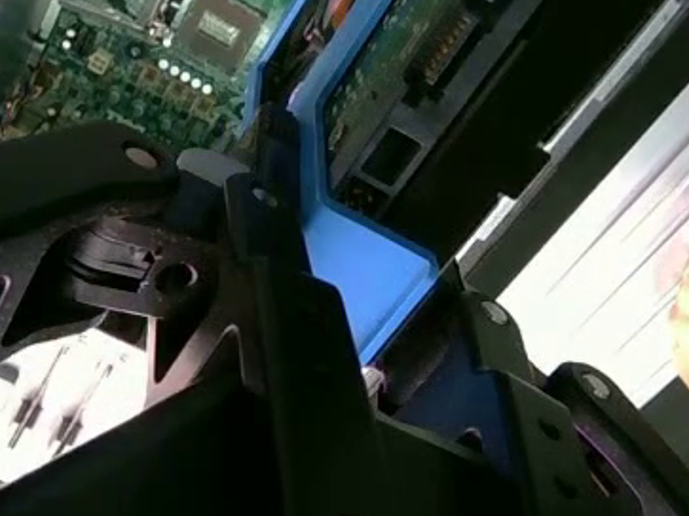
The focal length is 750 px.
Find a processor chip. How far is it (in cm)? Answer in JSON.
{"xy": [219, 27], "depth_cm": 43.9}
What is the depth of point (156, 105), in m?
0.466
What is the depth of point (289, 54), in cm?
21.0
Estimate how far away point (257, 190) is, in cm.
12.4
